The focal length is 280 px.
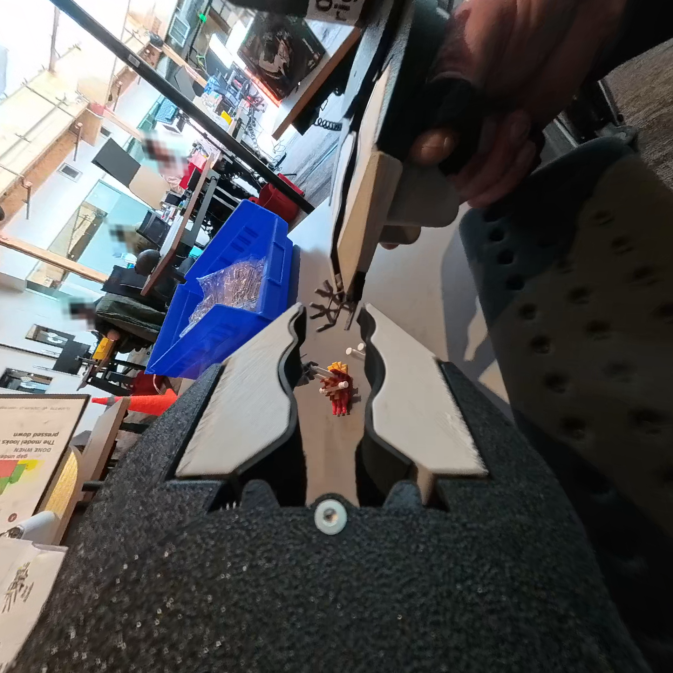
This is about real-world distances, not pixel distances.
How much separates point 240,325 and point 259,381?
31.1cm

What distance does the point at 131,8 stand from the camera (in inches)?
175.96

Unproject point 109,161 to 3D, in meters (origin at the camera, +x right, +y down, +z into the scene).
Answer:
(-1.597, -1.228, 1.984)

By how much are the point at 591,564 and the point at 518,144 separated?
192 millimetres

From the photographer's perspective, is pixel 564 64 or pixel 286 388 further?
pixel 564 64

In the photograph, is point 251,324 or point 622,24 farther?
point 251,324

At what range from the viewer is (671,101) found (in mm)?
822

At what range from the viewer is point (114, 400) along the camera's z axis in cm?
250.2

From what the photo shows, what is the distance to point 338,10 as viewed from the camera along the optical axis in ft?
0.51

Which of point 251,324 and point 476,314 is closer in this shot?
point 476,314

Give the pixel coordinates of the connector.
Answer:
(324, 309)

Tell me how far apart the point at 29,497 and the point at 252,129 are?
388.3 cm

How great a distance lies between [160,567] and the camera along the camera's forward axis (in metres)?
0.04

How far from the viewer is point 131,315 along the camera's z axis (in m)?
3.13

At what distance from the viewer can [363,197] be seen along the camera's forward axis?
12.7cm

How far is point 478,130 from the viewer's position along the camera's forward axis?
0.417 feet

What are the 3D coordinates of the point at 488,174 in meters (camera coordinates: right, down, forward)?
(0.088, -0.094, 0.164)
